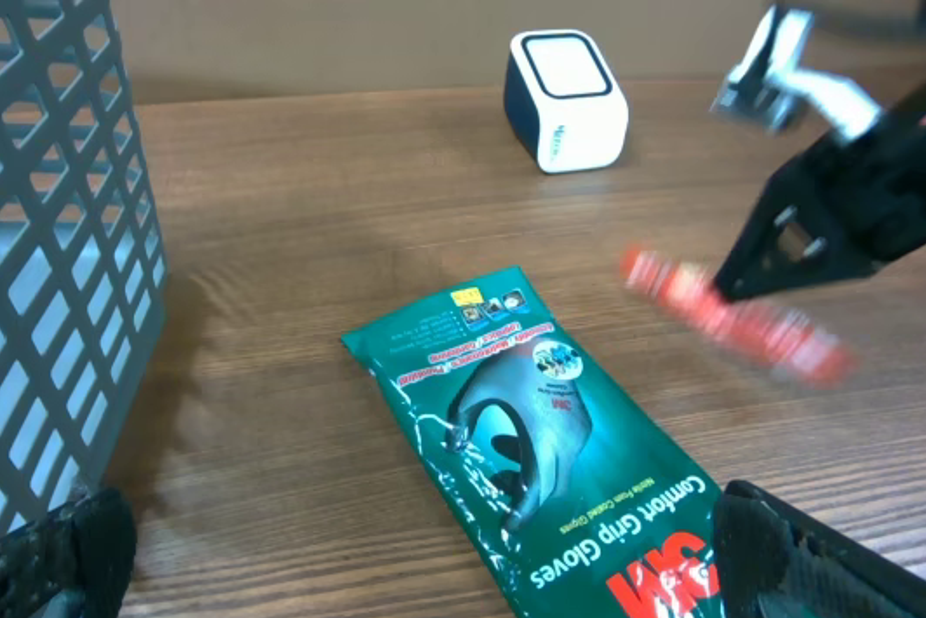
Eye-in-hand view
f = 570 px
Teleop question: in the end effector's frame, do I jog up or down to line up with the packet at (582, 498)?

Down.

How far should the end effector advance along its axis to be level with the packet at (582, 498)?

14.5 cm.

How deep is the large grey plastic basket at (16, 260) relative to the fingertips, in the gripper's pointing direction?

11.1 cm.

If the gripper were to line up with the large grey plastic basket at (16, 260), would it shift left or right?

Left.

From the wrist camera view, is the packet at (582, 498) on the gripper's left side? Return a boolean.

False

